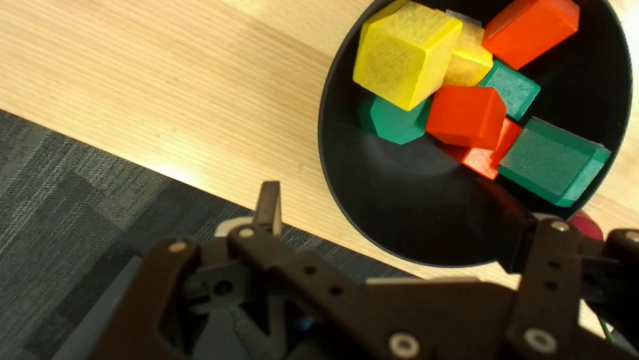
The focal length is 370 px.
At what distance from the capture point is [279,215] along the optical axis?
0.146 meters

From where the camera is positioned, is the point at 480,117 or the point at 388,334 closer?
the point at 388,334

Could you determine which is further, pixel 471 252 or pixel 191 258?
pixel 471 252

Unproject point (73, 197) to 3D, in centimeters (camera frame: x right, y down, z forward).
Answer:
(-73.6, 4.7, 109.3)

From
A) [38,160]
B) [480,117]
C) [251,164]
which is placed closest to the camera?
[480,117]

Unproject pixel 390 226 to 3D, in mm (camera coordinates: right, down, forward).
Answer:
(43, 28, 228)

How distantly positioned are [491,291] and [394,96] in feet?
0.390

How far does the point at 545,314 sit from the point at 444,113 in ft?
0.497

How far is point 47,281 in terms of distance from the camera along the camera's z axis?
46.11 inches

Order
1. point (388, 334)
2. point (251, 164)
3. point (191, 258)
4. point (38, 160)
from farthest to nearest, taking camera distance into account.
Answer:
point (38, 160), point (251, 164), point (191, 258), point (388, 334)

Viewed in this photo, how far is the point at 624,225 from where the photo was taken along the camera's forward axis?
28.8cm

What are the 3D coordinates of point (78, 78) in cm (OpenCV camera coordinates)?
(-16.9, -7.2, 25.5)

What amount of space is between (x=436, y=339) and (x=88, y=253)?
132.0cm

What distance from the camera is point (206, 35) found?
0.249 metres

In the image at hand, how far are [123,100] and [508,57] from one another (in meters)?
0.251

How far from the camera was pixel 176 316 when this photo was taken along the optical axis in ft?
0.271

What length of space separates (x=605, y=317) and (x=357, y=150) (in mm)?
157

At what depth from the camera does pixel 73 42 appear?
0.249m

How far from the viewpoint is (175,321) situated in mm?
81

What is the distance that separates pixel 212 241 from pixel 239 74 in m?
0.166

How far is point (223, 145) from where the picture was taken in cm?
26.7

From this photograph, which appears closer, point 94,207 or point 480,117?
point 480,117

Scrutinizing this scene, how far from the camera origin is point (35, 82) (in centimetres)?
25.5
